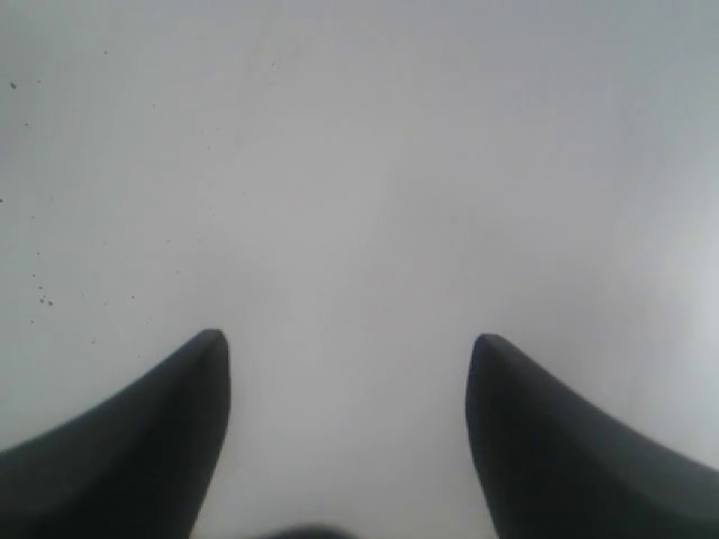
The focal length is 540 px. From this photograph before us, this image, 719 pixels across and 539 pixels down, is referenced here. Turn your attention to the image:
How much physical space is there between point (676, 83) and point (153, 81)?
0.653 metres

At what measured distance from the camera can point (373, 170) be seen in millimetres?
766

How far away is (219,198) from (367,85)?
0.251 m

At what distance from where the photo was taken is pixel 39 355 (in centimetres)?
67.7

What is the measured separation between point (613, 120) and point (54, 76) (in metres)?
0.698

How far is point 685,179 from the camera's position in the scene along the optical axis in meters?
0.708

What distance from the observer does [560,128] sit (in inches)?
28.76

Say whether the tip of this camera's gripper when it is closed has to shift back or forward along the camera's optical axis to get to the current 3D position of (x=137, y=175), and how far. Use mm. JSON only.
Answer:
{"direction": "forward", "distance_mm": 565}

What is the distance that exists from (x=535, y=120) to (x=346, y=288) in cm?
35.0

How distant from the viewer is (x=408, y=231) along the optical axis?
2.599 ft

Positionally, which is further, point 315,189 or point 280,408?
point 280,408

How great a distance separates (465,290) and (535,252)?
0.377ft

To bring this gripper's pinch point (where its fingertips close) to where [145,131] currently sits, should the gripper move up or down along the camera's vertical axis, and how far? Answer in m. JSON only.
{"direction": "up", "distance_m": 0.170}

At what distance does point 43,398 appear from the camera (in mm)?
686

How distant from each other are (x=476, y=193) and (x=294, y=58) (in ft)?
1.023

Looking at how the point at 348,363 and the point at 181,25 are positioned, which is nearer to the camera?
the point at 181,25

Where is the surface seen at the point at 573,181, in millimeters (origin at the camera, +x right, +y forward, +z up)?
(303, 743, 87)

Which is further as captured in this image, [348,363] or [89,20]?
[348,363]

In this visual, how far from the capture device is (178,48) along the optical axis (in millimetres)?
677

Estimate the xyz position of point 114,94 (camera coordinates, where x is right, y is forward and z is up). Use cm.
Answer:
(-28.9, 66.5, 18.3)

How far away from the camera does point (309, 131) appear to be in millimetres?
739

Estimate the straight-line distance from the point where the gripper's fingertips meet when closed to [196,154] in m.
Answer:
0.634

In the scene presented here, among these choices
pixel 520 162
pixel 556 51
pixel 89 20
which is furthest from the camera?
pixel 520 162

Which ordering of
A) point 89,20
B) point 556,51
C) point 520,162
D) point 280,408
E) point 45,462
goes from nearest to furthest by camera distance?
point 45,462, point 89,20, point 556,51, point 520,162, point 280,408

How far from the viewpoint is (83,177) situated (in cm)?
66.6

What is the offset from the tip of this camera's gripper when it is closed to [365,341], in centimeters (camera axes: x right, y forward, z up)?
(2.2, 70.1, -11.9)

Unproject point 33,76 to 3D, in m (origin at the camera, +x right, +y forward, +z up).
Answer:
(-0.371, 0.637, 0.196)
